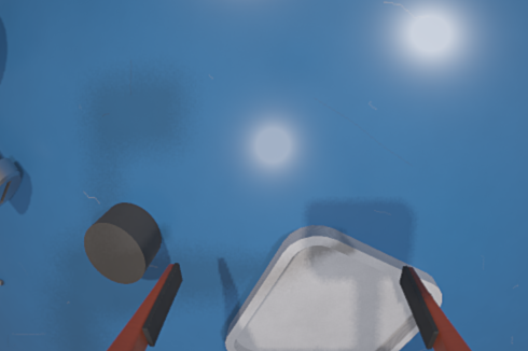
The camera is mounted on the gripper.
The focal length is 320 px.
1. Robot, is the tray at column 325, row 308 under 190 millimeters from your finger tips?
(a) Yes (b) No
a
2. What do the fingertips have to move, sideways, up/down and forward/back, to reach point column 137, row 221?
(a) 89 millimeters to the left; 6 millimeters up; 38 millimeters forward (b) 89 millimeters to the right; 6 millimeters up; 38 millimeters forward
a
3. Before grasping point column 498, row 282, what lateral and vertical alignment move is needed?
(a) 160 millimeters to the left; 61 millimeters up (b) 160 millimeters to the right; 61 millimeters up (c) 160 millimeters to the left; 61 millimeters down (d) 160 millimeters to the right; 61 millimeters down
d
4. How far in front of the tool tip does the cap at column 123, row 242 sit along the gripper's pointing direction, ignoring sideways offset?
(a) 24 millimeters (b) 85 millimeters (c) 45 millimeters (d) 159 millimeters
a
